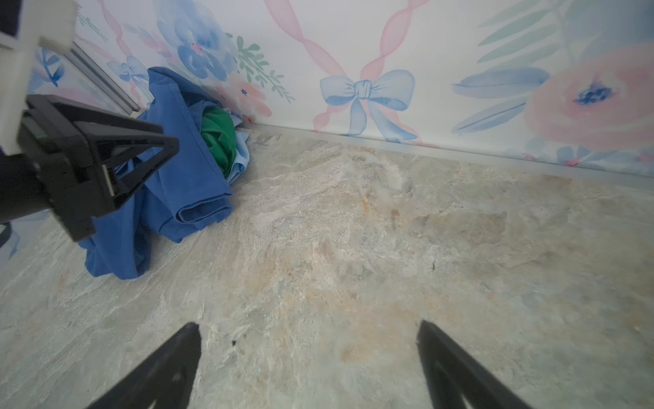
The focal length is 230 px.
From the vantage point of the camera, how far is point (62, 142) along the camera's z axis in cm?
14.2

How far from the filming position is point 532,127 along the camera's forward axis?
298mm

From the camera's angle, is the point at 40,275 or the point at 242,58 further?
the point at 40,275

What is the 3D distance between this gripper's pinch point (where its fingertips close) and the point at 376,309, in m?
0.216

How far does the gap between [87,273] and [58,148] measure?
412 mm

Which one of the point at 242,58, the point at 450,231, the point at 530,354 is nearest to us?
the point at 530,354

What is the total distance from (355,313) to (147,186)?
1.244 feet

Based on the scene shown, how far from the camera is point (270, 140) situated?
1.503 feet

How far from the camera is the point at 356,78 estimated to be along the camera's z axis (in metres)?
0.339

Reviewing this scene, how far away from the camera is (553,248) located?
26.4 cm

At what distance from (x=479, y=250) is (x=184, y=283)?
0.420 meters

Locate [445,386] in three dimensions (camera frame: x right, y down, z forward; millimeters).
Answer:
(47, 59, 79)

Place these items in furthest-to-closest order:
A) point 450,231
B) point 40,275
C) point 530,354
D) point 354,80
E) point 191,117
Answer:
1. point 40,275
2. point 191,117
3. point 354,80
4. point 450,231
5. point 530,354

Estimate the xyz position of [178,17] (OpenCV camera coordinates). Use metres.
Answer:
(-0.215, -0.284, 0.374)

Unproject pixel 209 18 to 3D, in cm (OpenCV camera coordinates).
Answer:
(-15.4, -26.7, 35.2)

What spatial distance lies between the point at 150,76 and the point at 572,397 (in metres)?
0.741

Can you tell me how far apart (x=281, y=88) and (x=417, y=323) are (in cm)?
39.5

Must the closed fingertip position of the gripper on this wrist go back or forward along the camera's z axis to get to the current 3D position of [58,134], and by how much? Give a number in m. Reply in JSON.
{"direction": "forward", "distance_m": 0.049}

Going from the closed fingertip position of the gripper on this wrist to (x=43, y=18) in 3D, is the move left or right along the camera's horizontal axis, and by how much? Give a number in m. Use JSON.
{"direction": "left", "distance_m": 0.138}

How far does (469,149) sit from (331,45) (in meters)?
0.256

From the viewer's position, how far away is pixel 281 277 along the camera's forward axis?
330 mm

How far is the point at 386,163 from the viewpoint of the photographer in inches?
14.52

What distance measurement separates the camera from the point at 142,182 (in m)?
0.206

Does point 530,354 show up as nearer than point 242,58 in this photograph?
Yes

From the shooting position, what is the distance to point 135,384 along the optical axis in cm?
6.4

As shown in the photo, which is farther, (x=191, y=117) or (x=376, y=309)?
(x=191, y=117)

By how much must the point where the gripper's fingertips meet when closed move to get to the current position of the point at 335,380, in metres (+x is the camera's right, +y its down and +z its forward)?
(0.029, 0.138, 0.166)
